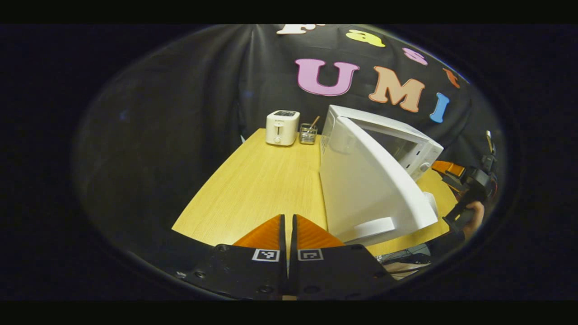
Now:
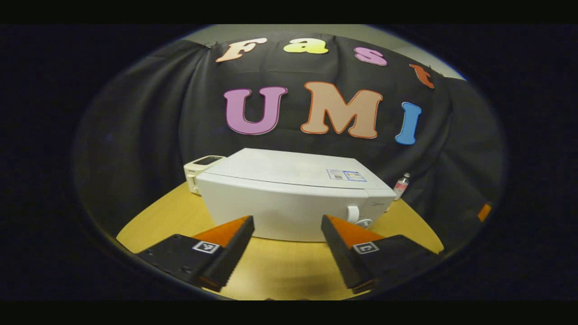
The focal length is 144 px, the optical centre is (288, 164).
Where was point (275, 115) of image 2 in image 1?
[347, 83]
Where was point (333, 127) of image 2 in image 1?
[391, 99]
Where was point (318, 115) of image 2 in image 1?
[382, 89]
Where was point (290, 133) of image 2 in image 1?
[357, 98]
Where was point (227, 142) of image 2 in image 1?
[295, 101]
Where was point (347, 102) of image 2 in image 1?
[401, 84]
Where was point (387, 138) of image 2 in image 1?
[424, 115]
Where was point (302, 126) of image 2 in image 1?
[370, 95]
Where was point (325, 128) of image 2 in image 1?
[385, 99]
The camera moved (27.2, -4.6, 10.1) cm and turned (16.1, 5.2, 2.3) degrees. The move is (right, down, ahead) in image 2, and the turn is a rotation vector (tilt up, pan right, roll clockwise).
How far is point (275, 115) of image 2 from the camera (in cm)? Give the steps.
Same point in image 1: (347, 83)
Lens distortion: too large to triangulate
Estimated depth ≈ 57.8 cm
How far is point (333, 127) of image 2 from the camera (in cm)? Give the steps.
Same point in image 1: (391, 99)
Lens distortion: too large to triangulate
Estimated depth ≈ 56.9 cm
